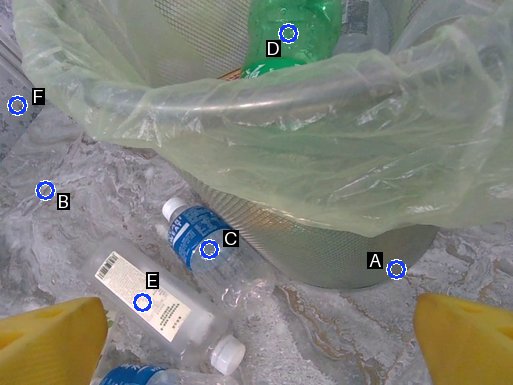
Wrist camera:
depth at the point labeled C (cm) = 31
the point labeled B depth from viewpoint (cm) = 53
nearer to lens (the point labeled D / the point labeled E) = point labeled D
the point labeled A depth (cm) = 27
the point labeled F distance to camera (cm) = 67
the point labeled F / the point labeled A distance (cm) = 80
